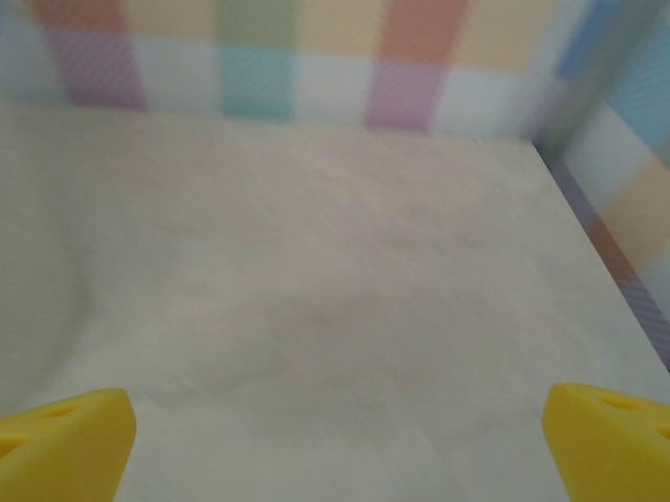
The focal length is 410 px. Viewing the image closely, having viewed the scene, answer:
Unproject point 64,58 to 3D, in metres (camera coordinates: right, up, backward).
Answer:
(-0.288, 0.211, -0.442)

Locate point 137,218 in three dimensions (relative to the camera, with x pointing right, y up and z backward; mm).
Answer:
(-172, 31, -366)

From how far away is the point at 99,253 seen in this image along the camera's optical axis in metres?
0.336

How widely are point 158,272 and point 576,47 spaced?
0.502 metres

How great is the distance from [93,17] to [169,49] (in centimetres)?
7.4

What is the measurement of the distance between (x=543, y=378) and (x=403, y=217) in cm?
18.7

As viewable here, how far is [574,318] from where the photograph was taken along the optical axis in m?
0.356

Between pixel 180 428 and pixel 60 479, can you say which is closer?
pixel 60 479

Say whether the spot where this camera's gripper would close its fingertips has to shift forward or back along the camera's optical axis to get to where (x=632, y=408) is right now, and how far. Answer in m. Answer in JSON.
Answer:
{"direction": "back", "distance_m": 0.017}

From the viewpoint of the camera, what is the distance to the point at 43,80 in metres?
0.458

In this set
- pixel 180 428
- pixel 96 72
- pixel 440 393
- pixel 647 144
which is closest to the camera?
pixel 180 428

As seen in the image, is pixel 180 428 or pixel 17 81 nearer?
pixel 180 428

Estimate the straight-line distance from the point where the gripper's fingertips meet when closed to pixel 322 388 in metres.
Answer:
0.204

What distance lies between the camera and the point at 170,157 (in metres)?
0.423

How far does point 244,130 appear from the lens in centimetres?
47.0

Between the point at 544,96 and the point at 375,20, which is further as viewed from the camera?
the point at 544,96

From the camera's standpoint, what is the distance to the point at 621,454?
0.229ft

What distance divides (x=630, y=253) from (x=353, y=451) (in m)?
0.373

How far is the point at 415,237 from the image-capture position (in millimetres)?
394

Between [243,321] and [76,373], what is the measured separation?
4.51 inches

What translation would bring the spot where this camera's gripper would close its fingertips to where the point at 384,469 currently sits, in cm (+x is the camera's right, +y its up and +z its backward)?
(3.3, -10.2, -16.6)

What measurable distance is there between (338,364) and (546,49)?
424 mm

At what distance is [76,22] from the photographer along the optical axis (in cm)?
41.7

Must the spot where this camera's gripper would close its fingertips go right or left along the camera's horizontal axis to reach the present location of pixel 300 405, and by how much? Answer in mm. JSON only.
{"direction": "left", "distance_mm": 21}

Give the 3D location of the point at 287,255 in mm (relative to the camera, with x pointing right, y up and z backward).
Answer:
(-37, -3, -360)

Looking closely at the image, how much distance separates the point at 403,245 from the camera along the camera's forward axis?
385 mm

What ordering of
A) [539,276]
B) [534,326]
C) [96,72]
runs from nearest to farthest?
[534,326], [539,276], [96,72]
